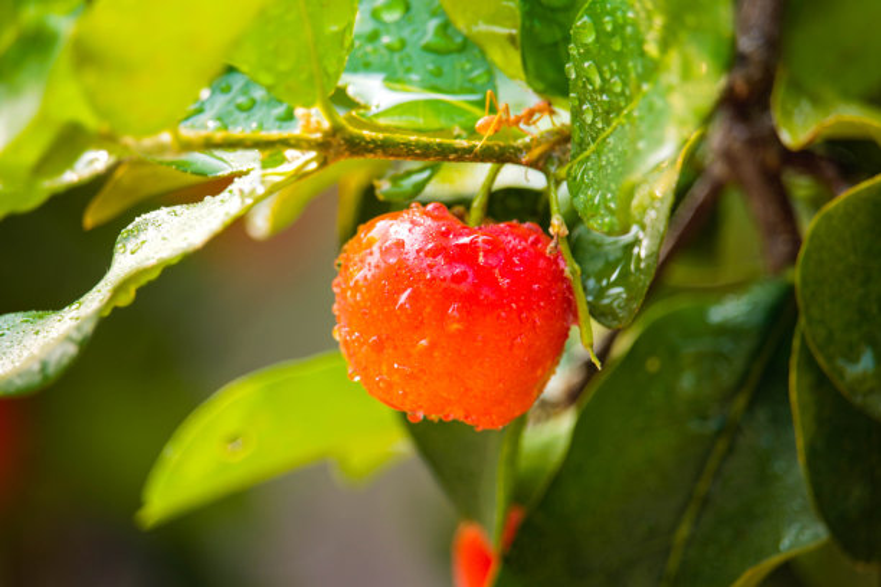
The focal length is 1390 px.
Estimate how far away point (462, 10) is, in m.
0.128
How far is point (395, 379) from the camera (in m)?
0.117
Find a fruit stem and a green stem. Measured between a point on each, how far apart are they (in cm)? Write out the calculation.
Fruit stem: pixel (570, 268), depth ≈ 11.6 cm
Green stem: pixel (344, 144), depth ≈ 11.4 cm
Gap across the image ≈ 2.1 cm
Depth gap = 11.6 - 11.4 = 0.2 cm
Distance = √(gap across the image² + depth gap²) = √(2.1² + 0.2²) = 2.1 cm
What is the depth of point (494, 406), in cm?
11.8
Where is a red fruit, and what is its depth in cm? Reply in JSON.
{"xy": [452, 314], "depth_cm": 11.4}
